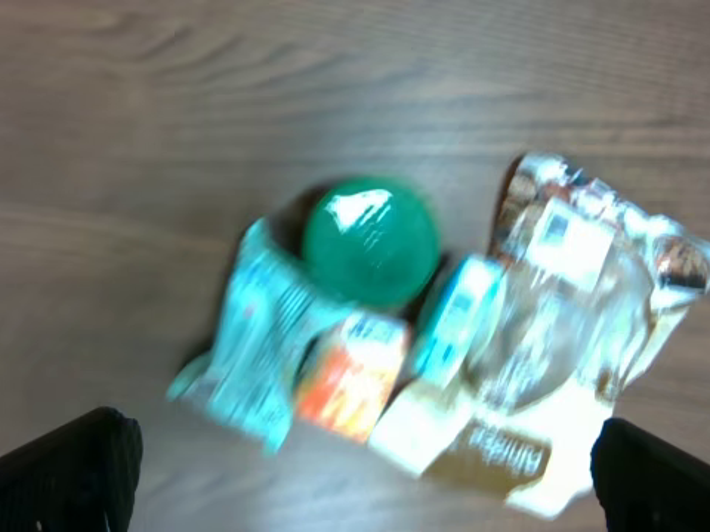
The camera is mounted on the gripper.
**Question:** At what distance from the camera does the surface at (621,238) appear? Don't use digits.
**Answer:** thirty centimetres

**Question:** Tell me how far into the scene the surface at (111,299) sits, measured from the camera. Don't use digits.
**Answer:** thirty centimetres

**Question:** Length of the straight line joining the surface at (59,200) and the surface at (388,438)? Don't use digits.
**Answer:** twenty-six centimetres

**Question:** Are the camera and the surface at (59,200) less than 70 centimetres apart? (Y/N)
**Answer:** Y

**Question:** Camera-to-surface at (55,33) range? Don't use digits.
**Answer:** twenty-eight centimetres

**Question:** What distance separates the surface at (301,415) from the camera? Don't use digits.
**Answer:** thirty-two centimetres

